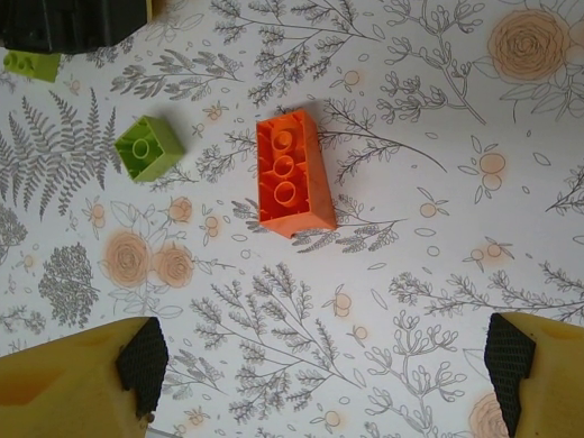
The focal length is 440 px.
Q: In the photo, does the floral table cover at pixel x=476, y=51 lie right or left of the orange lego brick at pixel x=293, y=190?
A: Right
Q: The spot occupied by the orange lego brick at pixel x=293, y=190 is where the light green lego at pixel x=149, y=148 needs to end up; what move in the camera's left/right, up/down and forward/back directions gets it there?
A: Right 0.096 m; down 0.024 m; back 0.047 m
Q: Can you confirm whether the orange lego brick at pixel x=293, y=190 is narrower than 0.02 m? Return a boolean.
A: False
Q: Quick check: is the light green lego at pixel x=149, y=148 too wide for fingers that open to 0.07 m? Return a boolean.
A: False
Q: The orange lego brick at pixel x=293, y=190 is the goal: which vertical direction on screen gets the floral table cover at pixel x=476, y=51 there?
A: Down
